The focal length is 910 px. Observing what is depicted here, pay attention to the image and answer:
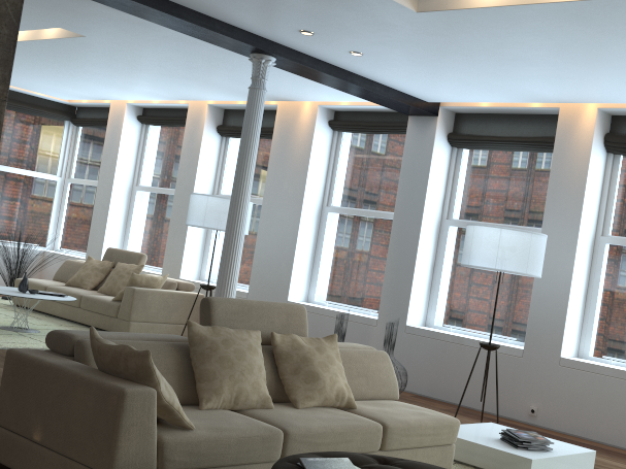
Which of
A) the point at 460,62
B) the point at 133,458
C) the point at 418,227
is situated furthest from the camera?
the point at 418,227

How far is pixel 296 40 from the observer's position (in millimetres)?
7655

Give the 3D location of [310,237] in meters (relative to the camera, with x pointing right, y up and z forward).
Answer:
(-0.02, -0.04, 10.93)

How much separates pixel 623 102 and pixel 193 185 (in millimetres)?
6167

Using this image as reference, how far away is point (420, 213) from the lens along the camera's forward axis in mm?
9548

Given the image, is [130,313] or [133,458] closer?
[133,458]

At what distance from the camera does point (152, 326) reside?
10554 mm

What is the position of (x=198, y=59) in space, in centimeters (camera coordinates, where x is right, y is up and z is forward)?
(-112, 174, 921)

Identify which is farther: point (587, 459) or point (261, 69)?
point (261, 69)

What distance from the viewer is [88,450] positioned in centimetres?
404

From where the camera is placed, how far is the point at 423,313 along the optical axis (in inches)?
382

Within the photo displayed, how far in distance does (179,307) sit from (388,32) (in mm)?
5062

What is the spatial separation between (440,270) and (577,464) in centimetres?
374

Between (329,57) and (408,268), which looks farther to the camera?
(408,268)

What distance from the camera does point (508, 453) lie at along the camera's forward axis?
5842 millimetres

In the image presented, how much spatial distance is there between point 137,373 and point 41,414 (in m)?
0.58

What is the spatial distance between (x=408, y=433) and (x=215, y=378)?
126cm

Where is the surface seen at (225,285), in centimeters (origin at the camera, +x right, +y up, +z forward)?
(-74, -43, 791)

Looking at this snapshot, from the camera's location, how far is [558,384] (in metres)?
8.20

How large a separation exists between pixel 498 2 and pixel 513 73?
182cm

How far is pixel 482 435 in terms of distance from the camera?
6.34 m

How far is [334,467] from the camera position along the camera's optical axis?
3901 mm

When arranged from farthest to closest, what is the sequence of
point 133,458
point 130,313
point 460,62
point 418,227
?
point 130,313 → point 418,227 → point 460,62 → point 133,458
